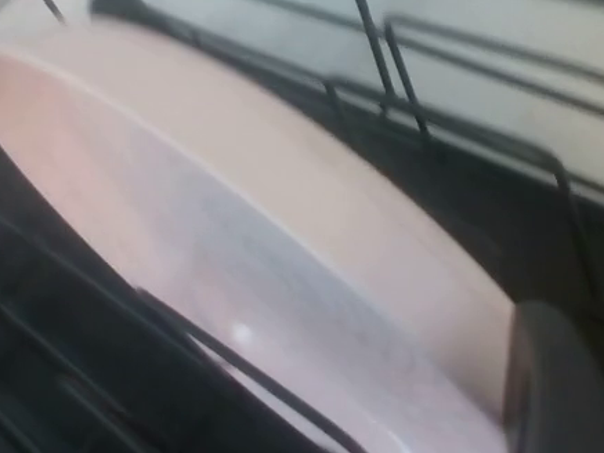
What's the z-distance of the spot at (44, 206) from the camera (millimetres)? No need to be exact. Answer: Its depth is about 380 mm.
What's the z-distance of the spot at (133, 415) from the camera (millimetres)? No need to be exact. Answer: Its depth is about 312 mm.
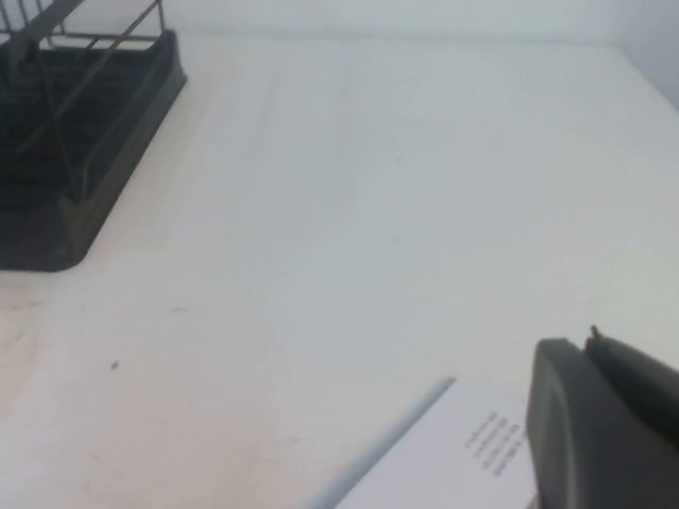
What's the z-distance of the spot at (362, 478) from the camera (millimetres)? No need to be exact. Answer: Its depth is about 270 mm.
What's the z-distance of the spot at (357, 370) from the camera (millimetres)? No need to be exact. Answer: Its depth is about 323 mm.
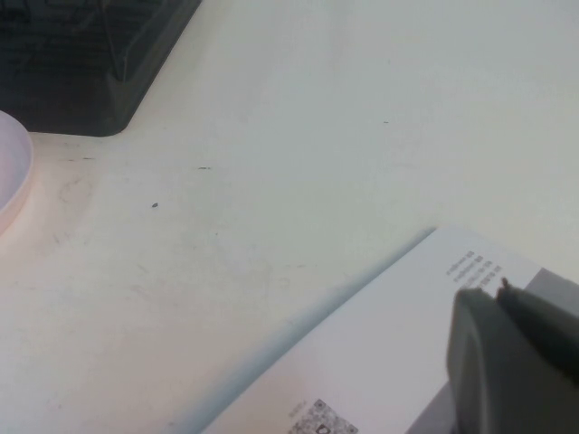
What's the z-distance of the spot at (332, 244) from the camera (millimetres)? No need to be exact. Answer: Its depth is about 311 mm.
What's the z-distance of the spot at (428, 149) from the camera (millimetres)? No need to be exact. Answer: Its depth is about 384 mm.
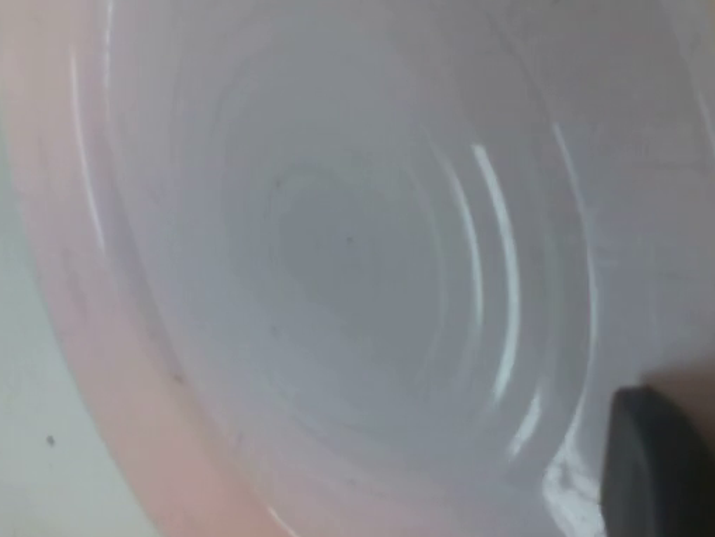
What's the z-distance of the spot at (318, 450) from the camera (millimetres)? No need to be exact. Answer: Its depth is about 194 mm.
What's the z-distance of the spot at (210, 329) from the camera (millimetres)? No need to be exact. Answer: Its depth is about 211 mm.
